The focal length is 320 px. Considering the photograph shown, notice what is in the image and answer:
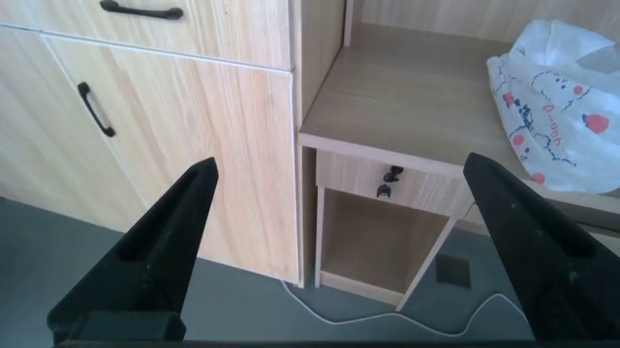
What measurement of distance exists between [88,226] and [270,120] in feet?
3.496

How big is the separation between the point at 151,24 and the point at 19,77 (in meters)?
0.390

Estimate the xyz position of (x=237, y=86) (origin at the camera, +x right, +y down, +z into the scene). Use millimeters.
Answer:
(-111, -150, 507)

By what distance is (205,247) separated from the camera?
39.88 inches

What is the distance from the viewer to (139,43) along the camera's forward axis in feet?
1.637

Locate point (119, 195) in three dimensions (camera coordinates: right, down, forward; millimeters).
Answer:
(-533, 38, 915)

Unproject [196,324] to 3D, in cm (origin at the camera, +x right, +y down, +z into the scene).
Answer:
(-34.7, 44.0, 100.5)

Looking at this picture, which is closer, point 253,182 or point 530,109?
point 530,109

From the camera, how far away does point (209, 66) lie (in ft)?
1.614

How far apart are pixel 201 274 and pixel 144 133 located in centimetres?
60.5

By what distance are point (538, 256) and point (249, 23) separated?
0.439m

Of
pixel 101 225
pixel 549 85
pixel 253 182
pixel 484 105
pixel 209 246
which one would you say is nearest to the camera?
pixel 549 85

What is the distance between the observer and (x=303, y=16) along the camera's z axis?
1.369 feet

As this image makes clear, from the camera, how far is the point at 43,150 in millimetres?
849

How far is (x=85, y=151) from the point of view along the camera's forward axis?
0.786 m

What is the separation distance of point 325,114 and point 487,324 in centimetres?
89.6

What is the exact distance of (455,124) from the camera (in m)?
0.554

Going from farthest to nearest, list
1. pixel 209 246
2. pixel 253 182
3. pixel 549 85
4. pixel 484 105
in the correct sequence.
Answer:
pixel 209 246, pixel 253 182, pixel 484 105, pixel 549 85

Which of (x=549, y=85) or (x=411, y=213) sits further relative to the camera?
(x=411, y=213)

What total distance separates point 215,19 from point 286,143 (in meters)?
0.223

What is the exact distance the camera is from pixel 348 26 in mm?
679

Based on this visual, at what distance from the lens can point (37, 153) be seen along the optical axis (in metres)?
0.872

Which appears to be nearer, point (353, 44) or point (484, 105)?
point (484, 105)
